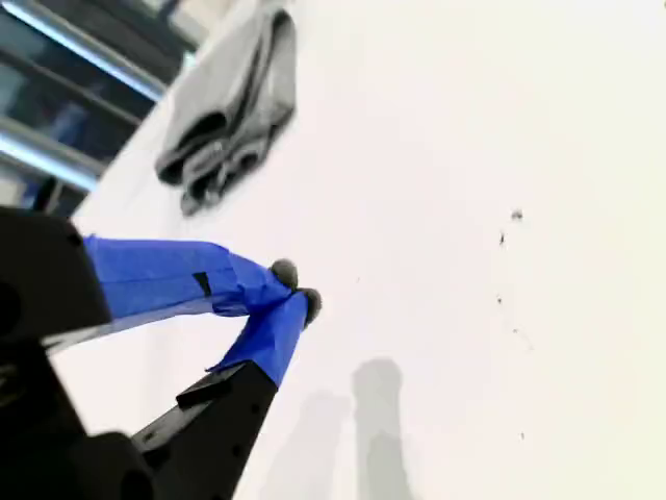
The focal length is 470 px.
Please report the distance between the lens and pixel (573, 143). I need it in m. 0.152 metres
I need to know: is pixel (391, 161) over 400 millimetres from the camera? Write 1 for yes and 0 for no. 0
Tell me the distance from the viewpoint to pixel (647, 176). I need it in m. 0.132 metres
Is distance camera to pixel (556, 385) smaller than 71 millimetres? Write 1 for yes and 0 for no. 0
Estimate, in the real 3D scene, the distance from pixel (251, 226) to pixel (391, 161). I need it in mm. 111 millimetres
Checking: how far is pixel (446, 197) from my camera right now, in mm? 183 millimetres
